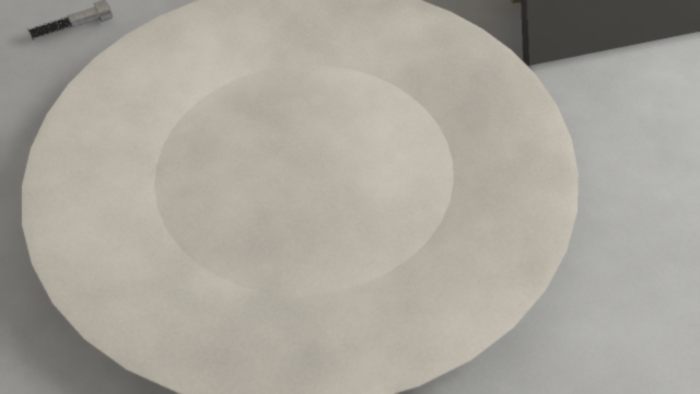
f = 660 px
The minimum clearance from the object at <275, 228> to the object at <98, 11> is 33 mm.
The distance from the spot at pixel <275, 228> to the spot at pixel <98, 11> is 151 mm.
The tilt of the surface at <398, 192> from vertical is 90 degrees.
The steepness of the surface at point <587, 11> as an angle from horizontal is 59 degrees.
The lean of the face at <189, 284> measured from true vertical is 68 degrees.
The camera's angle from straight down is 37 degrees.
